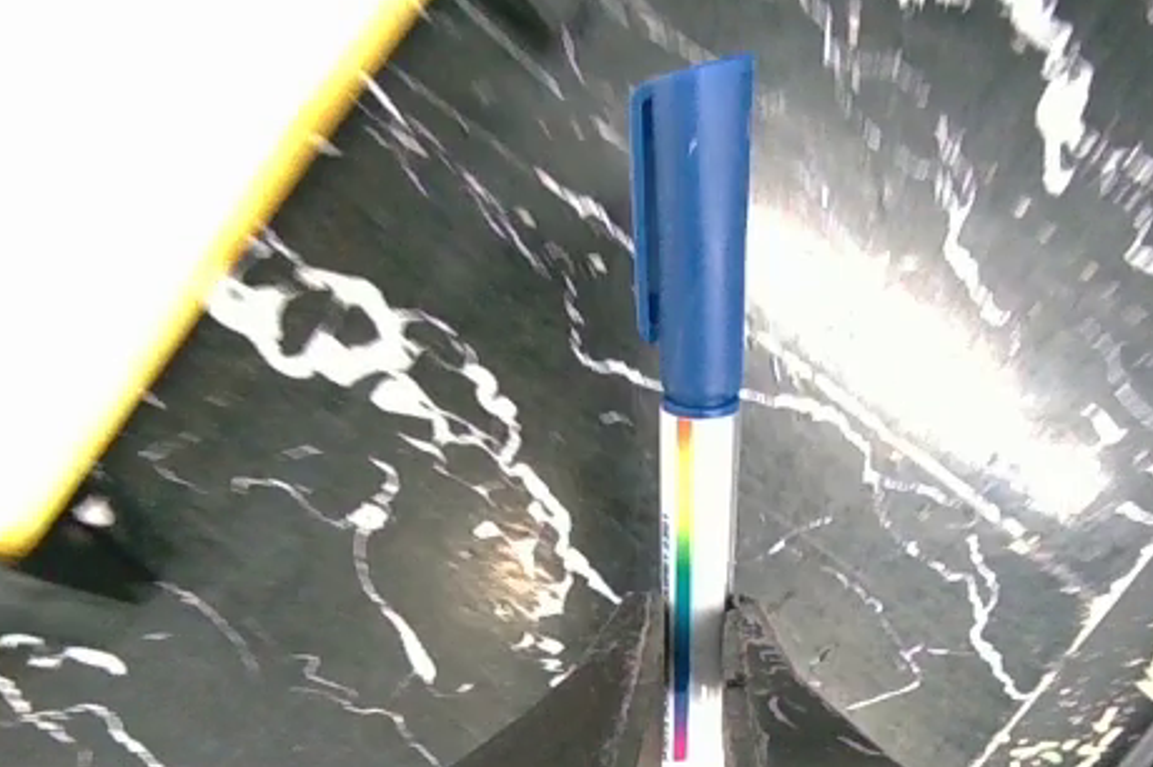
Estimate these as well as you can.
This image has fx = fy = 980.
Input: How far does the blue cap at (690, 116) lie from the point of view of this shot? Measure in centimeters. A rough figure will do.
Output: 11 cm.
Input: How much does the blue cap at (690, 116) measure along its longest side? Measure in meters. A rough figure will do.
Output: 0.04 m.
